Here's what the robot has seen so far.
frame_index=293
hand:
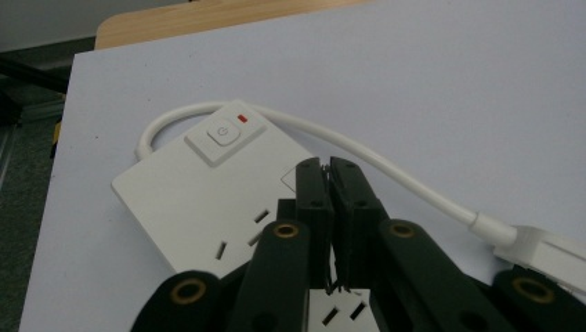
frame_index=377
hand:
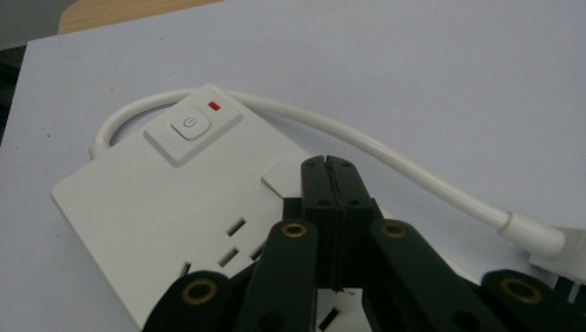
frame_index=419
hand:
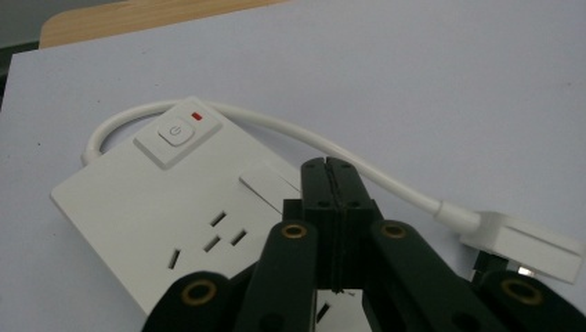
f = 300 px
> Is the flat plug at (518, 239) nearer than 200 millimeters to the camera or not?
yes
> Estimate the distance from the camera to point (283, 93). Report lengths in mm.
209 millimeters
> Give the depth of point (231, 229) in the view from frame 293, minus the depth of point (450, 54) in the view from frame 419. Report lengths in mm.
-98 millimeters
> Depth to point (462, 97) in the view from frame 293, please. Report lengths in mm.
215 millimeters
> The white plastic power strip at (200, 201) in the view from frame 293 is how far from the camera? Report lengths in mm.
144 millimeters
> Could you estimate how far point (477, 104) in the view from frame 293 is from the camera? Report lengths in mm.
211 millimeters
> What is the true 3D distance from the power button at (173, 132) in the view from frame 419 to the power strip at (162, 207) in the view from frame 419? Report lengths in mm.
41 millimeters
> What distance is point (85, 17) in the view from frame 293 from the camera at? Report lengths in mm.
1173 millimeters
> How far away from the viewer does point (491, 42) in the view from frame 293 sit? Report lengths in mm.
250 millimeters
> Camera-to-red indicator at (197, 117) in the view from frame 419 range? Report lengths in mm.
159 millimeters
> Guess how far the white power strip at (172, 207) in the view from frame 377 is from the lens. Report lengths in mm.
115 millimeters
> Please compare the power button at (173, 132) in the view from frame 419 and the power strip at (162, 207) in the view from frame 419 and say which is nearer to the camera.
the power strip
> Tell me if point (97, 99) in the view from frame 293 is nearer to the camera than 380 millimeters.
yes
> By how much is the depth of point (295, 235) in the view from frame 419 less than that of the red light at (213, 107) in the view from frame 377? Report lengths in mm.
69 millimeters
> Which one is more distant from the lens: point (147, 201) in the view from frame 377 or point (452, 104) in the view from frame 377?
point (452, 104) in the view from frame 377
